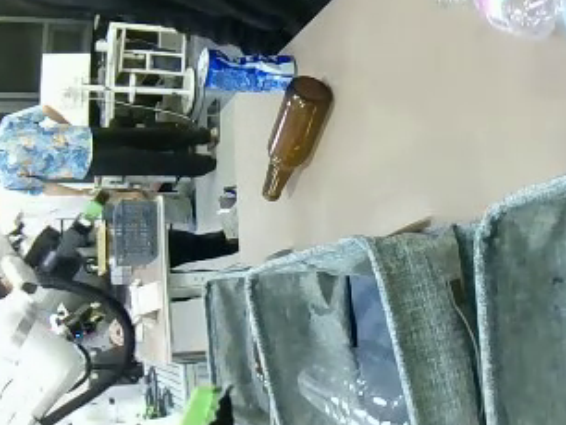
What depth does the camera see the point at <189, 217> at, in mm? about 5523 mm
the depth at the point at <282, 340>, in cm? about 72.3 cm
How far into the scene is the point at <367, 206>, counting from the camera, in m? about 0.707 m
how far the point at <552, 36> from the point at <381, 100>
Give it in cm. about 25.6 cm
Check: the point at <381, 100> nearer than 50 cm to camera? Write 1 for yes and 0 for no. 0
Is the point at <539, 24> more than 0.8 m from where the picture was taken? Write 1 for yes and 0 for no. 0
